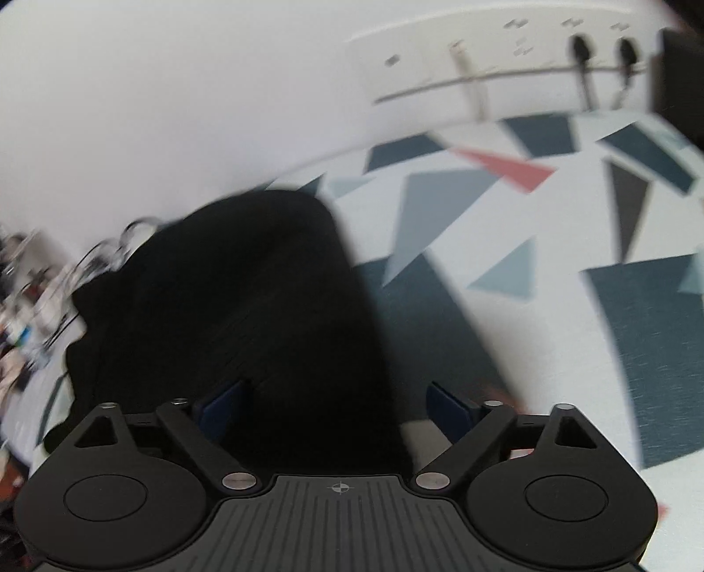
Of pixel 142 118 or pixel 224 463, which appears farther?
pixel 142 118

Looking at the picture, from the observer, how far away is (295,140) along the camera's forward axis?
17.77 inches

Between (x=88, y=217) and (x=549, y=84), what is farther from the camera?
(x=88, y=217)

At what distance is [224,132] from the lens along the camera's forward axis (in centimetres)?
45.5

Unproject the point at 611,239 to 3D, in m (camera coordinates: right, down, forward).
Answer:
(0.211, -0.052, 0.184)

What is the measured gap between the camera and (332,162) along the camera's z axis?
434mm

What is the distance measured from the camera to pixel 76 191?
566 mm

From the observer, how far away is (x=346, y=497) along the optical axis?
52 mm

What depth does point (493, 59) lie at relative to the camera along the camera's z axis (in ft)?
0.934

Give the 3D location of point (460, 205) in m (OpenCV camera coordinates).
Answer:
(0.112, -0.091, 0.272)

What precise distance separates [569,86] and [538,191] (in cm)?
21.7

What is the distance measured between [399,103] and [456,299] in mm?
306

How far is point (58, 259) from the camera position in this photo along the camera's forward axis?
2.218ft

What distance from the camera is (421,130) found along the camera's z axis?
39.8cm

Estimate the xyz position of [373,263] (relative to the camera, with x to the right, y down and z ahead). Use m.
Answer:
(0.031, -0.036, 0.270)

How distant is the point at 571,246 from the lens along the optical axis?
7.86 inches

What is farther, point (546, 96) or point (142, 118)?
point (142, 118)

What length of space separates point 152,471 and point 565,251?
26.4cm

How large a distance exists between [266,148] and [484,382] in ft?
1.506

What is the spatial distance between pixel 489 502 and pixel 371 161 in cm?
40.9

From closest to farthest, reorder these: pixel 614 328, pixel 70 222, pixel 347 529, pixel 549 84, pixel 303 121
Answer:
1. pixel 347 529
2. pixel 614 328
3. pixel 549 84
4. pixel 303 121
5. pixel 70 222

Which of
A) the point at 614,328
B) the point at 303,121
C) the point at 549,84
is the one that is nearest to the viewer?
the point at 614,328

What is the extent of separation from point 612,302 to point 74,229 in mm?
933
